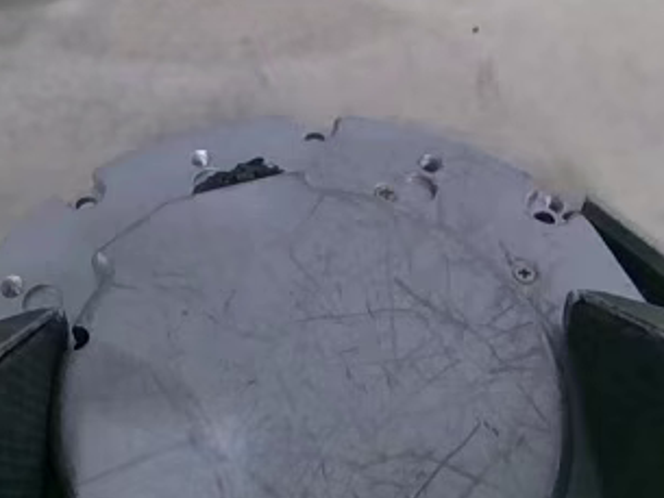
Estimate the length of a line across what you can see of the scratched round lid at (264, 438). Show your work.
Physical size ≈ 5.4 cm
Edge pixels: (59, 438), (562, 438)
Size in pixels = 562 - 59 = 503 px
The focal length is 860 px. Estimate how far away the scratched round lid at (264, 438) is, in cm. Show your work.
Depth = focal length × physical size / size in pixels = 860 × 5.4 / 503 = 9.2 cm
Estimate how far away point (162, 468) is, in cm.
9.0
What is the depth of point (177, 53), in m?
0.177
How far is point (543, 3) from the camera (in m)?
0.175
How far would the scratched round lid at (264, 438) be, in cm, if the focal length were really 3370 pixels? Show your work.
Depth = focal length × physical size / size in pixels = 3370 × 5.4 / 503 = 36.2 cm
